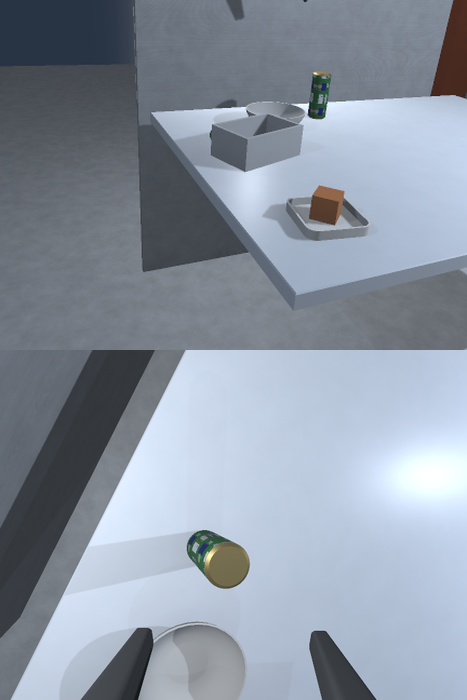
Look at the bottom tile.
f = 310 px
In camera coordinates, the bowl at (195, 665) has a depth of 18.9 inches.
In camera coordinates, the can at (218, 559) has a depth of 13.3 inches.
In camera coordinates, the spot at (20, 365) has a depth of 11.9 inches.
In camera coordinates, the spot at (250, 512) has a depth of 19.2 inches.
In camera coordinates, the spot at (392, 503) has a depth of 22.4 inches.
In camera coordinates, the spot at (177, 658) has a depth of 18.5 inches.
